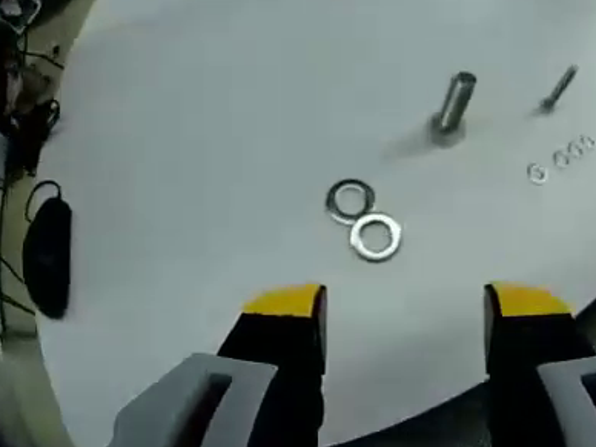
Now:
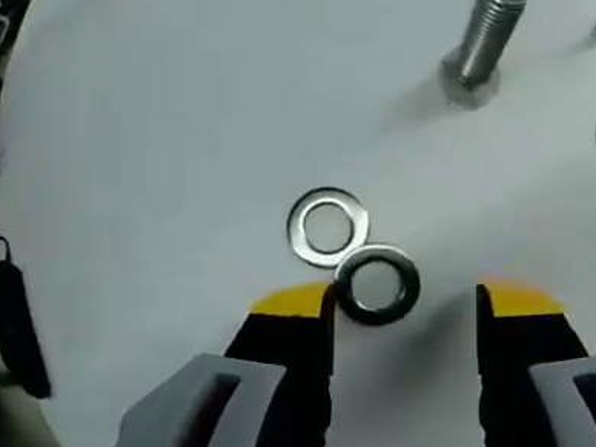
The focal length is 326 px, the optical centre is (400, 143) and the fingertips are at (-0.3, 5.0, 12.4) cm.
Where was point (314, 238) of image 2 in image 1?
[341, 207]
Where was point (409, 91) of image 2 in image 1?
[405, 135]
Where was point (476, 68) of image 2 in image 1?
[449, 121]
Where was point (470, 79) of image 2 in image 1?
[445, 128]
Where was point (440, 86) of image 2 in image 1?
[426, 132]
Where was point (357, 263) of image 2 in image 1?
[365, 224]
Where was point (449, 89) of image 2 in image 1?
[432, 134]
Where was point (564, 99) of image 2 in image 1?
[507, 148]
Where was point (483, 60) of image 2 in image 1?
[452, 117]
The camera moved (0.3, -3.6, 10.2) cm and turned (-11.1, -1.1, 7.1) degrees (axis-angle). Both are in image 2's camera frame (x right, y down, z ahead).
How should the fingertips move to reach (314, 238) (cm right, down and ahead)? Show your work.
In image 1: (341, 207)
Lens distortion: small
Without the rotation = (341, 207) rotated by (11.1, 1.1, -7.1) degrees = (353, 149)
Parallax in y = 149 − 238 = -89 px
Pixels from centre = 149 − 143 = 6 px
Depth = (focal length × move down − pixels from centre × move ahead) / parallax = (326 × (-3.6) − 6 × 10.2) / (-89) = (-1173.6 − 61.2) / (-89) = -1234.8 / (-89) = 13.9 cm
Right of the camera ≈ -3.8 cm
Down from the camera ≈ 4.2 cm
Offset = (right, down, depth) − fingertips = (-3.8, 4.2, 13.9) − (-0.3, 5.0, 12.4) = (-3.5, -0.8, 1.5) cm
If I closed now, would that point be between the fingertips? maybe
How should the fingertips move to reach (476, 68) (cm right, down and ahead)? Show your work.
In image 1: (449, 121)
Lens distortion: too large to triangulate
Depth by eye ≈ 14.3 cm
Right of the camera ≈ 3.5 cm
Down from the camera ≈ -3.4 cm
Offset = (right, down, depth) − fingertips = (3.5, -3.4, 14.3) − (-0.3, 5.0, 12.4) = (3.8, -8.4, 1.9) cm
If I closed now, would that point be between the fingertips? no
